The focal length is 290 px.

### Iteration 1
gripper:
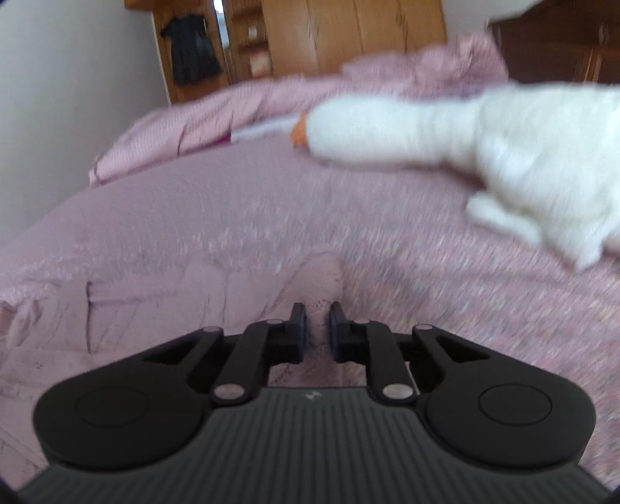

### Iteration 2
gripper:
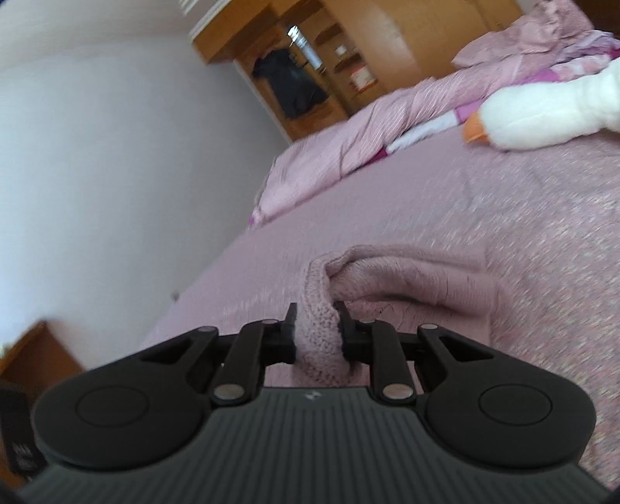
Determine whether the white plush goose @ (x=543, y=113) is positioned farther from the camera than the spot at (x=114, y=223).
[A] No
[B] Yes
A
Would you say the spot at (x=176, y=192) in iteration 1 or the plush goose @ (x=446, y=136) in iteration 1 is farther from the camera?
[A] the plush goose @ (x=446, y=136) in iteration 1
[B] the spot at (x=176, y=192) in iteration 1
B
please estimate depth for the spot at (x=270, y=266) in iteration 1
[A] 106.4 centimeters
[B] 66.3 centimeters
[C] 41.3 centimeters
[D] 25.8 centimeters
D
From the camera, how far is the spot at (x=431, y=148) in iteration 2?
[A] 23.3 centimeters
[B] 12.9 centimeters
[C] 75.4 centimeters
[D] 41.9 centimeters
C
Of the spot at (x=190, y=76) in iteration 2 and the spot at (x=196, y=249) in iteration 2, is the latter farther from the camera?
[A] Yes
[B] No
B
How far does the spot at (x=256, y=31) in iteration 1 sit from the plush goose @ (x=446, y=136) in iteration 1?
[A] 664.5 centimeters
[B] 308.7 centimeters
B
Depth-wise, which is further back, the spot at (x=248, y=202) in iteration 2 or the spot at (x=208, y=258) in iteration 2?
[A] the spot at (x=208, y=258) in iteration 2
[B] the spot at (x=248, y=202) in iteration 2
B
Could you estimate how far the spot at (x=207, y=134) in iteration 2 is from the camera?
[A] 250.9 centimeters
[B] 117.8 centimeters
A
